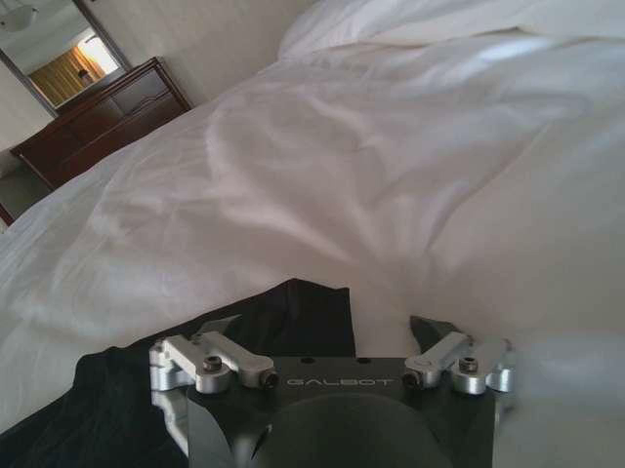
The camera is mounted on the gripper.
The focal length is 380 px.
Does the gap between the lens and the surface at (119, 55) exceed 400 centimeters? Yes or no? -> No
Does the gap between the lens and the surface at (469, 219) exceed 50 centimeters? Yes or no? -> No
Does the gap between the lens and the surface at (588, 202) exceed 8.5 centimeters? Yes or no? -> Yes
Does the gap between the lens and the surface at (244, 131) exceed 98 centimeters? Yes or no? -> No
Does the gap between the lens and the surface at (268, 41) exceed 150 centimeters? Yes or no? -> Yes
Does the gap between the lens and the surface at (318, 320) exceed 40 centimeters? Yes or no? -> No
